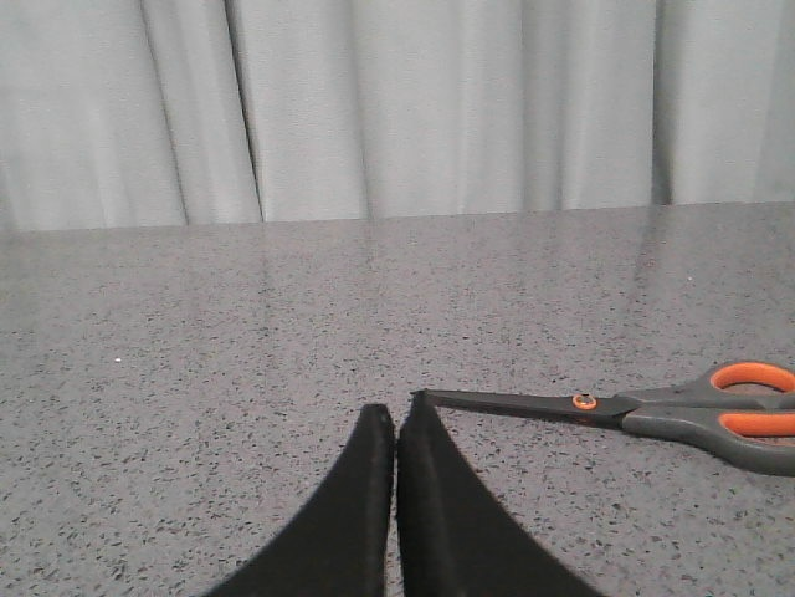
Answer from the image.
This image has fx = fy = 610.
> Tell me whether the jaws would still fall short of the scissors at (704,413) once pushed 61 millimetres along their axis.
Yes
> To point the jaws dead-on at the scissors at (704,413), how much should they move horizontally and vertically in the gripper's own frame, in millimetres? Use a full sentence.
The sideways and vertical offset from the gripper's axis to the scissors at (704,413) is 137 millimetres to the right and 81 millimetres down.
